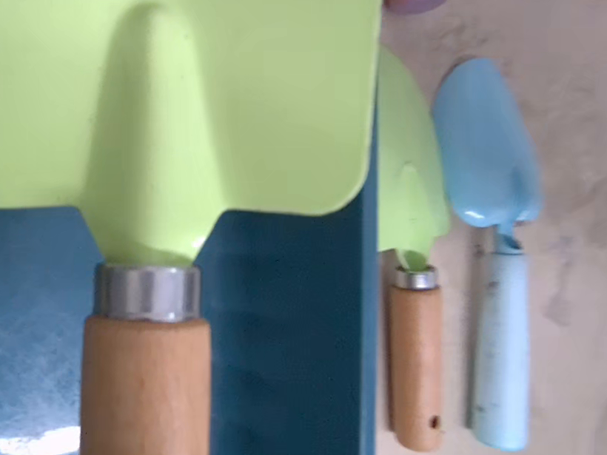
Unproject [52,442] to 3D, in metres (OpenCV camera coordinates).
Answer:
(-0.095, 0.078, 0.170)

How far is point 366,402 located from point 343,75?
0.372 feet

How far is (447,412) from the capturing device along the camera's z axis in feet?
1.07

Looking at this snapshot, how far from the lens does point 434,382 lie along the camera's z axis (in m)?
0.29

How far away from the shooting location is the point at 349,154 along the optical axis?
3.65 inches

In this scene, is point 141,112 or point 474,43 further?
point 474,43

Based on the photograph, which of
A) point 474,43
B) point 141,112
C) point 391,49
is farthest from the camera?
point 474,43

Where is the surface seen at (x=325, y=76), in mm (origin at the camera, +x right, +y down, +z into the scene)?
(2, -24, 89)

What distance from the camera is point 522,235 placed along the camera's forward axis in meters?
0.36

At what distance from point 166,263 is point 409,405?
23.0 cm

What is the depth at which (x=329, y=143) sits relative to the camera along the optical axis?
9.1cm

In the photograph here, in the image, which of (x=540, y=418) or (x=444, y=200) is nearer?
(x=444, y=200)

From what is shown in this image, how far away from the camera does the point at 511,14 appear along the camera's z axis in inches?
13.02

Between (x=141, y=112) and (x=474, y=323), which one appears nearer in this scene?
(x=141, y=112)

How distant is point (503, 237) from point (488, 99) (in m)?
0.07

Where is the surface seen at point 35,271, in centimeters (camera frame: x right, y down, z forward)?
(-9.7, 1.5, 16.2)

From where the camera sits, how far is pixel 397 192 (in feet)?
0.90

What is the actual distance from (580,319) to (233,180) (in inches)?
14.69

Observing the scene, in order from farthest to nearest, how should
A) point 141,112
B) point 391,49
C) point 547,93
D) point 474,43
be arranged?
1. point 547,93
2. point 474,43
3. point 391,49
4. point 141,112

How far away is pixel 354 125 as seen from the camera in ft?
0.30

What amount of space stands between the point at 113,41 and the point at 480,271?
0.29 metres

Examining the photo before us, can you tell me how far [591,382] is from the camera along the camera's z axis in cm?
42.1

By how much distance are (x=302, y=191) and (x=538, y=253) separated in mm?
310
